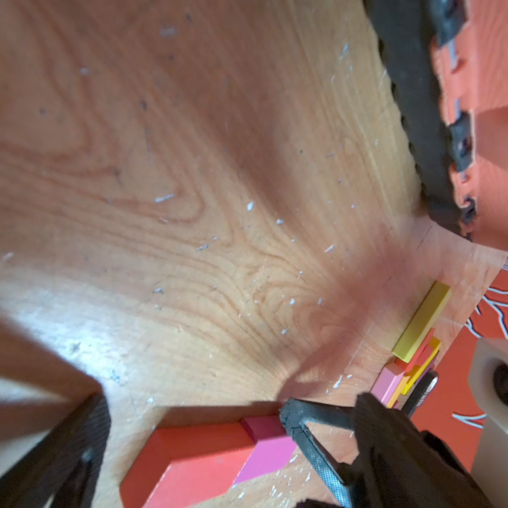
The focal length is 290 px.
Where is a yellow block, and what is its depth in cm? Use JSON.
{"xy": [433, 304], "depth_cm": 30.3}
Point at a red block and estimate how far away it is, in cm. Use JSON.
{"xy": [190, 461], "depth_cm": 11.6}
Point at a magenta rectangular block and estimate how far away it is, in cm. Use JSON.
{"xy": [390, 376], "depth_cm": 31.2}
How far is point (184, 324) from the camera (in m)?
0.103
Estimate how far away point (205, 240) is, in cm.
9.4
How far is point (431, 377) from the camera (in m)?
0.534
